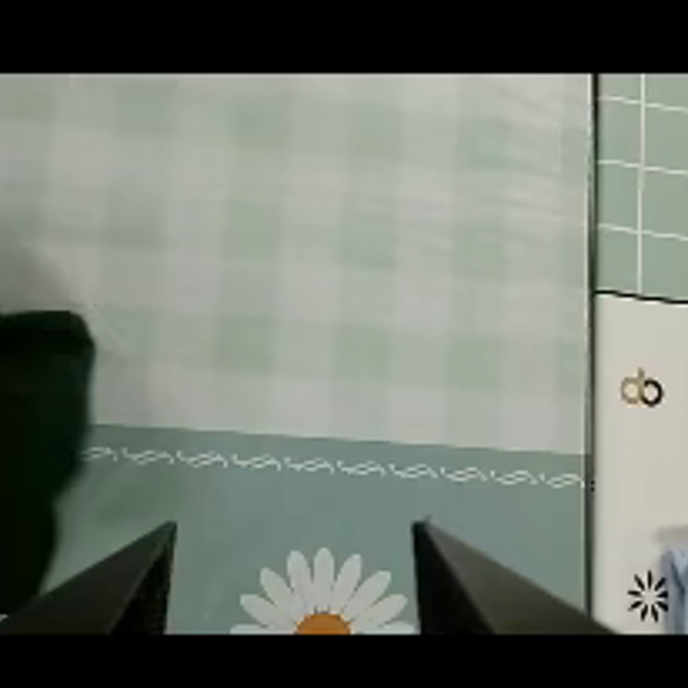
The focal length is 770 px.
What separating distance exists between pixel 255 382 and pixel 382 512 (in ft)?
0.404

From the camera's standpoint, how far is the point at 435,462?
529 millimetres

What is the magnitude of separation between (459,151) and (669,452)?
26.6cm

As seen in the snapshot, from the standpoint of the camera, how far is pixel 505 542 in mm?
526

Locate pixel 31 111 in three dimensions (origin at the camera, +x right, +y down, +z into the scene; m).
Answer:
(-0.213, -0.158, 0.520)

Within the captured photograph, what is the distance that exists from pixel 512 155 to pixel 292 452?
27.6cm

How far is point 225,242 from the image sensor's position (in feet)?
1.742

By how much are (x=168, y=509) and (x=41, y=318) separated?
0.151 meters

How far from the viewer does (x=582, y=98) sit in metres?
0.610

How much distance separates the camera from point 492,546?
0.524 metres

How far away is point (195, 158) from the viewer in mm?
538

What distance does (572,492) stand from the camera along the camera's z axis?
21.43 inches

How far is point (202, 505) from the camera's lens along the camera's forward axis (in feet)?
1.614

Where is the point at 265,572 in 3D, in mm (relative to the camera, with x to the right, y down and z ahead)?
(-51, 150, 490)

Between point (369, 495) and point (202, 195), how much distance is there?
237 mm

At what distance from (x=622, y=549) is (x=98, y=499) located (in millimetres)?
362

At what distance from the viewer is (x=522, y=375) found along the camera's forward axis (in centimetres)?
55.5

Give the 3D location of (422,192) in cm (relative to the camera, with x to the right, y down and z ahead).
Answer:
(5.6, -10.9, 56.8)
